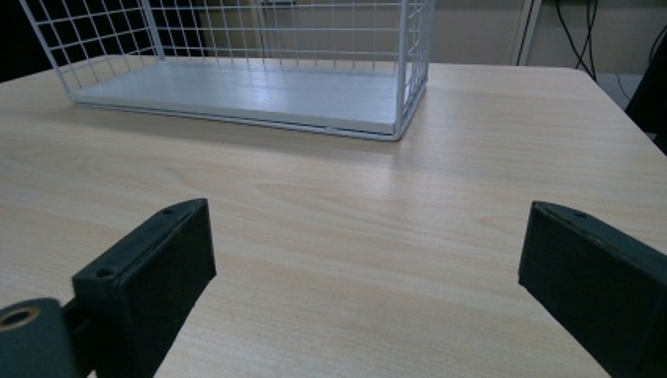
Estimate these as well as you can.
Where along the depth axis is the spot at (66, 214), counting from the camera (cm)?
approximately 22.4 cm
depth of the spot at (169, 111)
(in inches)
approximately 14.2 in
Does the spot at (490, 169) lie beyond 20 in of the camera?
no
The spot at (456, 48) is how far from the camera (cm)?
approximately 142.2 cm
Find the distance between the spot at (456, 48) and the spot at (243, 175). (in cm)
approximately 142.9 cm
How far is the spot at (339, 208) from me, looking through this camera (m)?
approximately 0.215 m
